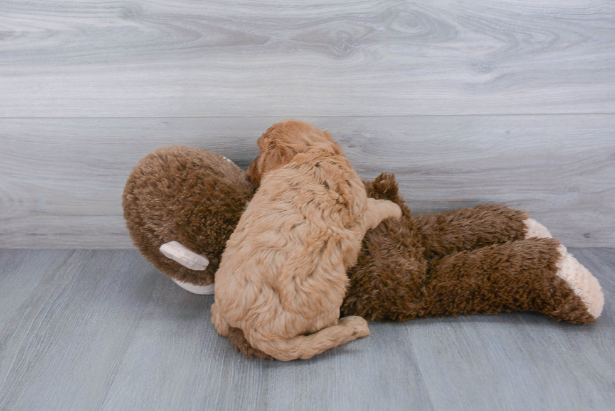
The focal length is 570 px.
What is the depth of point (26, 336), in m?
0.76
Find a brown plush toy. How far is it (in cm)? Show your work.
Location: (390, 252)
Endpoints: (122, 203), (600, 290)
Size in pixels = sqrt((600 - 122)**2 + (290 - 203)**2) = 486 px
Real size ~ 64.0 cm
Depth = focal length * real size / size in pixels = 570 * 64.0 / 486 = 75.1 cm
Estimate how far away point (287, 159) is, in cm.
70.7
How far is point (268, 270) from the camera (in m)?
0.65
